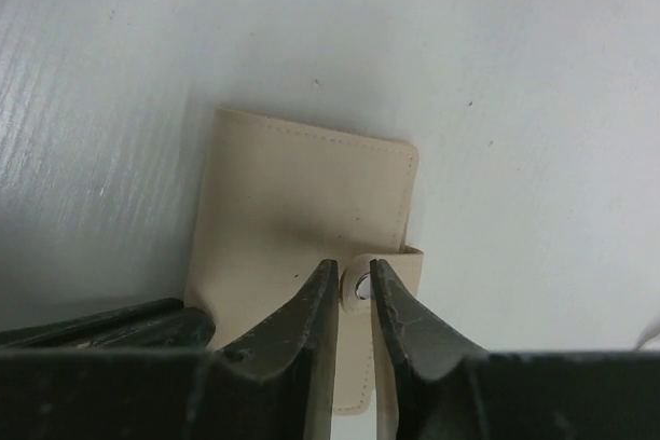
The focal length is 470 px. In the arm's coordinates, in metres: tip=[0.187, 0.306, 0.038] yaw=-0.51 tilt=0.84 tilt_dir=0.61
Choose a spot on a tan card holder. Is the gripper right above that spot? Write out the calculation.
Tan card holder: pixel (304, 202)
Spot straight below the gripper: (318, 248)
Offset right in the image ≈ -0.010 m
Offset up in the image ≈ 0.020 m
Image right, in the arm's axes = (cos(yaw), sin(yaw)) = (cos(-0.51), sin(-0.51)) = (0.873, -0.488)
Image up, in the arm's axes = (-sin(yaw), cos(yaw)) = (0.488, 0.873)
Move = offset right × image right + offset up × image up = -0.010 × (0.873, -0.488) + 0.020 × (0.488, 0.873) = (0.001, 0.022) m
New position = tip + move = (0.187, 0.306) + (0.001, 0.022) = (0.188, 0.328) m
Length of the move = √(0.001² + 0.022²) = 0.022 m
Lined up (within 0.02 m)? 0.022 ≥ 0.02, so no
